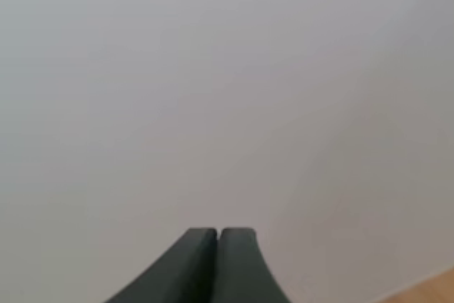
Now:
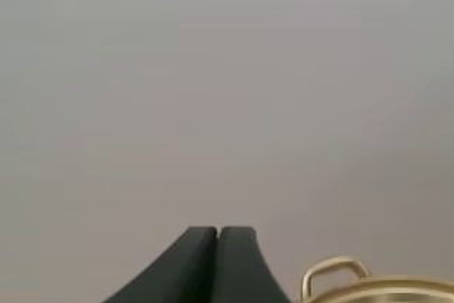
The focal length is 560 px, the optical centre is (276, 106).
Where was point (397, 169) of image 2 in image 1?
[291, 242]
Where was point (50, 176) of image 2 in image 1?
out of view
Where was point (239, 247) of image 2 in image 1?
on the gripper
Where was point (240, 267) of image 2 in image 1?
on the gripper
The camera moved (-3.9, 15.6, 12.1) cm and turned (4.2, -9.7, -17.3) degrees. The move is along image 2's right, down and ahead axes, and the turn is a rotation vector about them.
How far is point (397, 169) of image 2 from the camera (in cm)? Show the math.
Match in image 1: (291, 242)
Lens distortion: small
Corrected for the turn = (291, 242) rotated by (-4.2, 9.7, 17.3) degrees = (338, 301)
Disparity in y = 301 − 169 = 132 px
Pixels from centre = 301 − 106 = 195 px
Depth = (focal length × move down − pixels from centre × move ahead) / disparity = (560 × 15.6 − 195 × 12.1) / 132 = (8736 − 2359.5) / 132 = 6376.5 / 132 = 48.3 cm
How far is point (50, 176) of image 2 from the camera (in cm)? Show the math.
Match in image 1: out of view, so can't triangulate
Depth by eye ≈ 48.8 cm
